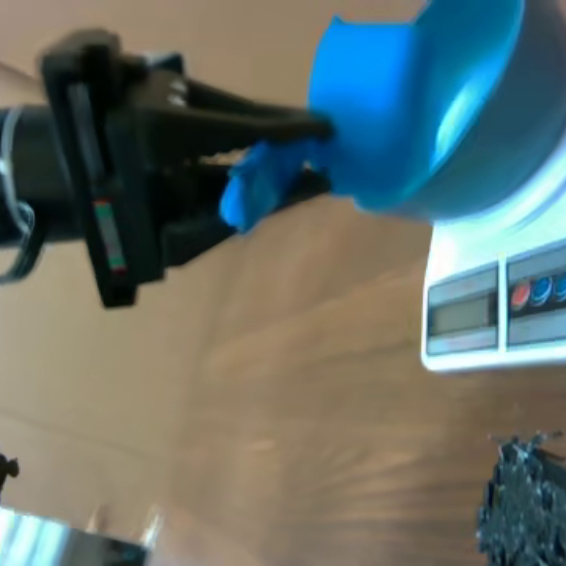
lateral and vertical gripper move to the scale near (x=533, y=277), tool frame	Right 158 mm / down 45 mm.
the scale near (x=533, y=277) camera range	283 mm.
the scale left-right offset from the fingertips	Right 158 mm.
